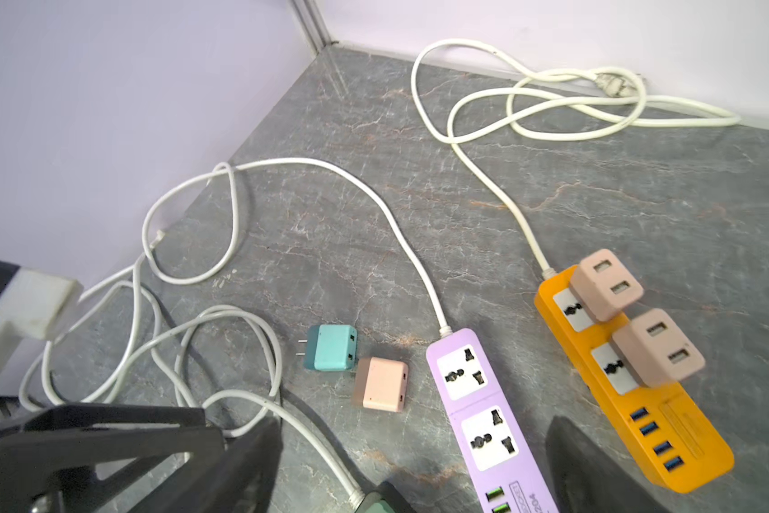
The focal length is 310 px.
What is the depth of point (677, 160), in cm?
32.5
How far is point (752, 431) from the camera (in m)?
0.227
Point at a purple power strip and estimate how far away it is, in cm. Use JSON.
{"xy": [499, 460], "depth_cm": 23.0}
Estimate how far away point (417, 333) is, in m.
0.317
